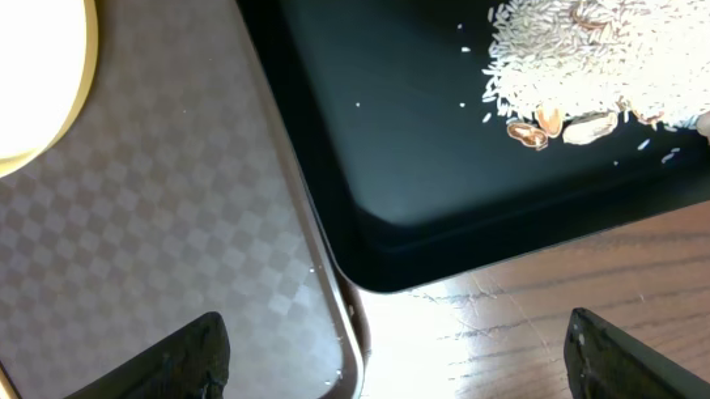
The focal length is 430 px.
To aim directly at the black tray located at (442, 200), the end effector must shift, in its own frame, down.
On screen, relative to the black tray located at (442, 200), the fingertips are lower.
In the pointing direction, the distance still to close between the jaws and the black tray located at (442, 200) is 14.3 cm.
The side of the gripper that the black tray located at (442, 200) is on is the right.
